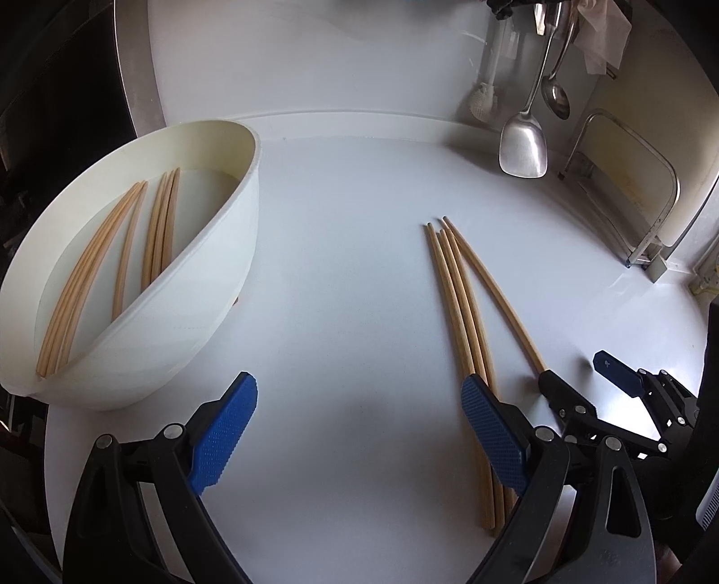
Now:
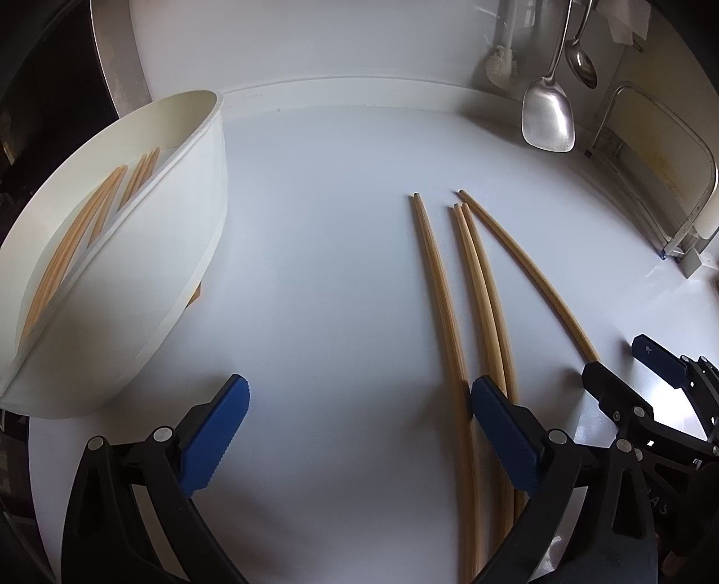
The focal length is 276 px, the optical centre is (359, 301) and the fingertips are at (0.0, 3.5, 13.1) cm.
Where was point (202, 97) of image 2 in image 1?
[230, 128]
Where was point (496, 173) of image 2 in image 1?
[474, 201]
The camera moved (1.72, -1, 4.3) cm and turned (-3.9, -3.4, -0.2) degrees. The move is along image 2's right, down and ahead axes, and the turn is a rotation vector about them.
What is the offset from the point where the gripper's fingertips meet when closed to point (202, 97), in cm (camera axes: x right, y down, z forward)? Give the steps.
In image 1: (230, 128)
Lens distortion: too large to triangulate
Depth by eye ≈ 14.1 cm
Right of the camera ≈ -11.9 cm
Down from the camera ≈ -15.5 cm
From the fingertips = (right, down, depth) - fingertips = (-11.9, -15.5, 14.1) - (0.0, 3.5, 13.1) = (-11.9, -19.0, 1.0) cm
Between the fingers? no
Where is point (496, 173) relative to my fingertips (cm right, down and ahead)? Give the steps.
In image 1: (474, 201)
Lens distortion: too large to triangulate
Depth by eye ≈ 21.2 cm
Right of the camera ≈ 12.6 cm
Down from the camera ≈ -11.8 cm
From the fingertips = (right, down, depth) - fingertips = (12.6, -11.8, 21.2) - (0.0, 3.5, 13.1) = (12.6, -15.3, 8.1) cm
Between the fingers? no
